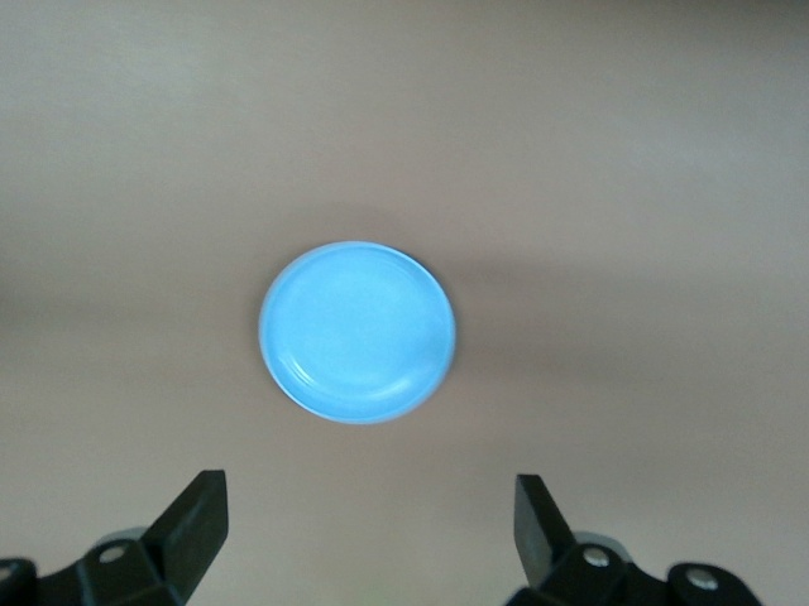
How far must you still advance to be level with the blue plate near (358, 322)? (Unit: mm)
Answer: 360mm
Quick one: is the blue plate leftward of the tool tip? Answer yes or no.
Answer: Yes
